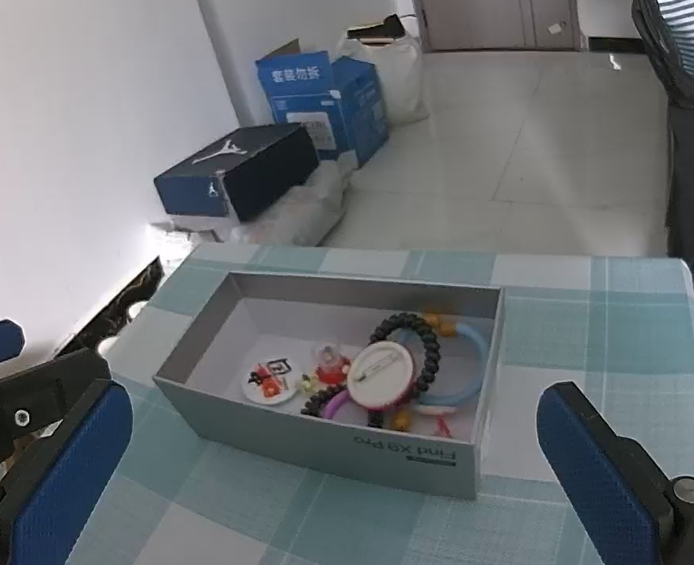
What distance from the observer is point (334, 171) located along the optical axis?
49.53 inches

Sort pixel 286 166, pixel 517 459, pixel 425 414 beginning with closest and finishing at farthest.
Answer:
pixel 517 459, pixel 425 414, pixel 286 166

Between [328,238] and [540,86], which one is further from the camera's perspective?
[540,86]

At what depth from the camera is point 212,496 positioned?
0.265m

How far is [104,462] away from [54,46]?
1.104 meters

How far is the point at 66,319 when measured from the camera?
999 millimetres

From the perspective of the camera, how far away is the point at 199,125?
49.48 inches

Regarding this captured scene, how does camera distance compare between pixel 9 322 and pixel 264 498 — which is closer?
pixel 9 322

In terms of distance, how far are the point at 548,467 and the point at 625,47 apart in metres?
2.352

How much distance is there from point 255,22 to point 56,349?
1.141m

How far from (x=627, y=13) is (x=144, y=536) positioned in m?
2.484

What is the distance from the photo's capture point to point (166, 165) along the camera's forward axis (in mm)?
1185

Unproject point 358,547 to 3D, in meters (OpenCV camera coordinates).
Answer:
(0.006, 0.137, 0.226)

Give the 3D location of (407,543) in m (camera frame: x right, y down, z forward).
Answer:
(0.031, 0.132, 0.221)

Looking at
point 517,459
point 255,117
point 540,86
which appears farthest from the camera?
point 540,86

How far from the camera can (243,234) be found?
1.116 m

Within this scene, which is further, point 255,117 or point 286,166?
point 255,117

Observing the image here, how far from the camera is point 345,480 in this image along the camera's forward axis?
0.847 ft

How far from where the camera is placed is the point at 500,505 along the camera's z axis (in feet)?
0.733

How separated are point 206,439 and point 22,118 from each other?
2.966 feet

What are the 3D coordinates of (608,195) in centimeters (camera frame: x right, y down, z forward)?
(66.1, -20.8, 109.4)

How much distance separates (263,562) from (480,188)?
1.163 metres

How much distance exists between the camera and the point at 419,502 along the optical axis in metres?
0.238
